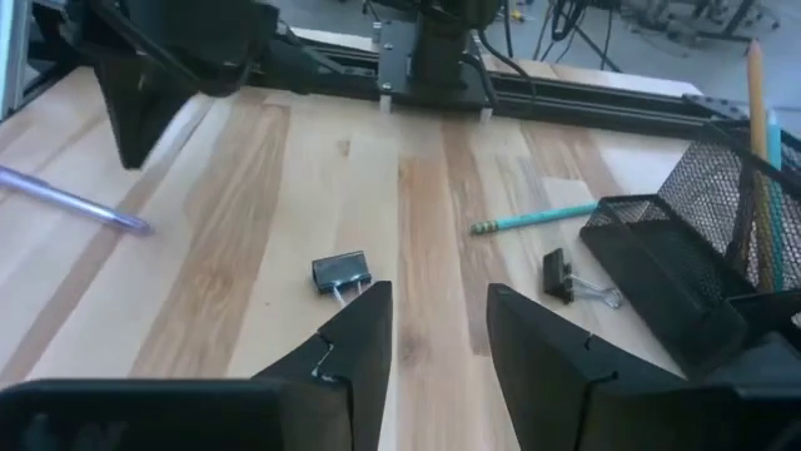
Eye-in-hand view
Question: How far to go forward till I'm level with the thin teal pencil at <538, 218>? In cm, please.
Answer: Approximately 21.1 cm.

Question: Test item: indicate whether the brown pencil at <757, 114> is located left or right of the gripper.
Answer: Right, as far as I can tell.

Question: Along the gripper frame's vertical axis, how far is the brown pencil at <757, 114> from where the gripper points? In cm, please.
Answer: Go 3.3 cm up.

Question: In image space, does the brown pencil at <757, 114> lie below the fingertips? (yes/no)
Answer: No.

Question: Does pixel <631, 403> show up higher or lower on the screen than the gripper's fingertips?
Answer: Pixel <631, 403> is lower in the photo.

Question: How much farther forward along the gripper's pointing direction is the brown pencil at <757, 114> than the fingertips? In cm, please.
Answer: 17.8 cm ahead.

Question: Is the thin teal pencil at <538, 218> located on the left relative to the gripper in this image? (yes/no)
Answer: no

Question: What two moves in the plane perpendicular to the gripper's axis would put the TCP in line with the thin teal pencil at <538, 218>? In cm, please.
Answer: Shift 9.7 cm right and 5.1 cm down.

